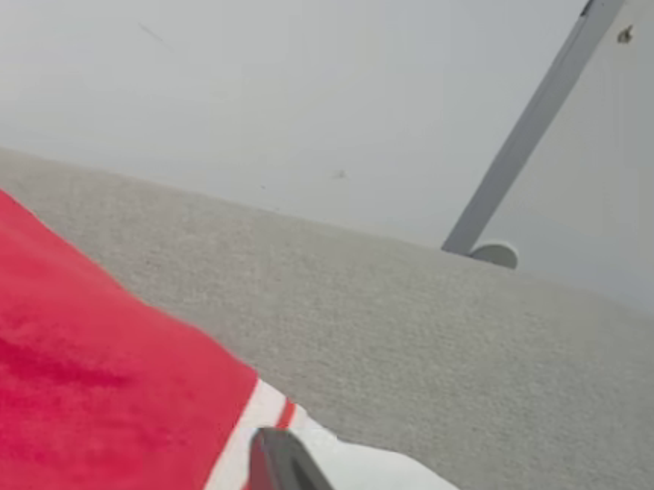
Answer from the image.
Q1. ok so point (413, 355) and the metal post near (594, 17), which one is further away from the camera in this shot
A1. the metal post near (594, 17)

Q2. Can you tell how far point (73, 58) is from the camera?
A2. 50.8 centimeters

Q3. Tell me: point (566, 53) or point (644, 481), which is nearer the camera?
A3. point (644, 481)

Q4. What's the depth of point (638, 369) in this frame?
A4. 41.8 centimeters

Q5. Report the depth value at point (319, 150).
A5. 58.1 centimeters

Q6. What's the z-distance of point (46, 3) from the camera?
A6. 48.5 centimeters

